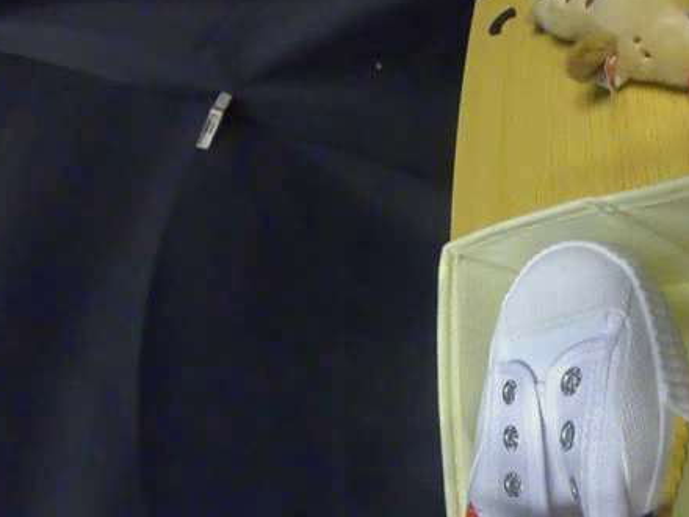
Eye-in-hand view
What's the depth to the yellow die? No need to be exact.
Not in the image

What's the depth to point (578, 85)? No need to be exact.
437 millimeters

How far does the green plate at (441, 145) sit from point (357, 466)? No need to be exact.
Green plate not found

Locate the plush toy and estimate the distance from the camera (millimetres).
(631, 22), 326 millimeters

